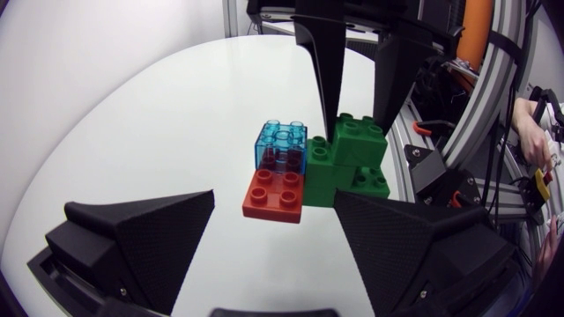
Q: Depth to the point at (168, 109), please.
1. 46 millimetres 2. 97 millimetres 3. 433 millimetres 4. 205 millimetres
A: 3.
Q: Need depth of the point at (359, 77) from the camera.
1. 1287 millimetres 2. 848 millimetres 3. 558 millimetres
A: 3.
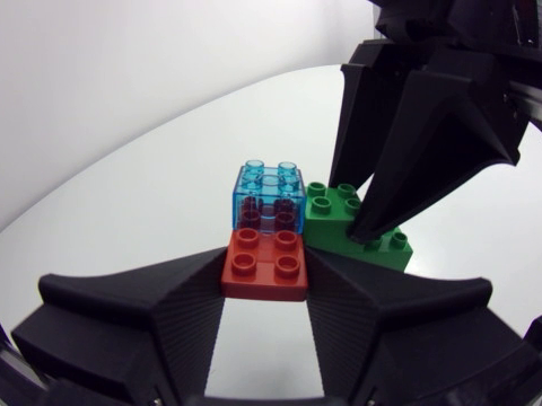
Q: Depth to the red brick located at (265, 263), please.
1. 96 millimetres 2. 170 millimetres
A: 1.
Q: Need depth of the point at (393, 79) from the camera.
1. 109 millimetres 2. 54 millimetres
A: 1.
